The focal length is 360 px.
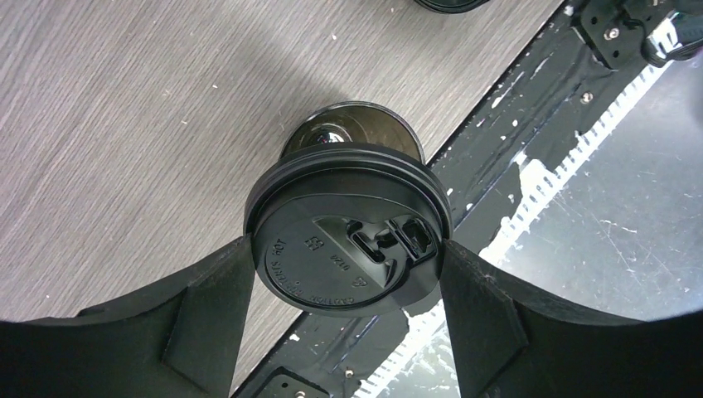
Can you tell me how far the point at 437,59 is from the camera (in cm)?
29.2

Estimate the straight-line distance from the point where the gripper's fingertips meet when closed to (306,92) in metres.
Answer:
0.165

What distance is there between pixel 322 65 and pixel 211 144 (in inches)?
4.07

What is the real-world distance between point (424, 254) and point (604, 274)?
38.7 cm

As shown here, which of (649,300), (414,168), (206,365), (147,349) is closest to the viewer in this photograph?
(147,349)

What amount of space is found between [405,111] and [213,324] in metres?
0.242

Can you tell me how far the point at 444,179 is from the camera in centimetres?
32.7

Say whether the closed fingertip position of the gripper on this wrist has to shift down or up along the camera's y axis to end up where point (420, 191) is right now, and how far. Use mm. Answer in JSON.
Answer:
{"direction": "up", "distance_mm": 21}

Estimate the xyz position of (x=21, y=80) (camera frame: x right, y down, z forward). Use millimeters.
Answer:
(-215, -78, 231)

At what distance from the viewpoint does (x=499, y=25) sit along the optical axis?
29.5cm

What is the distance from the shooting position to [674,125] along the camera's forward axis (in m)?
0.369

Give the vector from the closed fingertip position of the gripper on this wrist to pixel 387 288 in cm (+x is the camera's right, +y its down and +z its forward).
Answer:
(1.8, 1.9, 0.3)

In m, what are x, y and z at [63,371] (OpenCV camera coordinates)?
(-0.043, 0.025, 0.053)

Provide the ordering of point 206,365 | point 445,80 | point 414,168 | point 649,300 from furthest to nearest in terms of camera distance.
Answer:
point 649,300, point 445,80, point 414,168, point 206,365

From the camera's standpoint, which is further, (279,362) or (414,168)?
(279,362)

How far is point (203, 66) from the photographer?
253mm

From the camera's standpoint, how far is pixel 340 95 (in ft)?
0.926

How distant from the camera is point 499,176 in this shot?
1.105ft

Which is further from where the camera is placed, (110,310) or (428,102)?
(428,102)

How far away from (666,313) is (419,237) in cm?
51.5

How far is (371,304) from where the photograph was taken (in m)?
0.158

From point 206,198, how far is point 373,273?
0.185 meters

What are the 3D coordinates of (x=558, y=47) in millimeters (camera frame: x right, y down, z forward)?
(183, -136, 313)

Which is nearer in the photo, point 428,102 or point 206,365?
point 206,365

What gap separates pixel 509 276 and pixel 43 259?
0.324 metres

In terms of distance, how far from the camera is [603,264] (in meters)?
0.406

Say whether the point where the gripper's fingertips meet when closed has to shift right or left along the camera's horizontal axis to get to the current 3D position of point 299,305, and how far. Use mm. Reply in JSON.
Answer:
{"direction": "left", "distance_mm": 21}
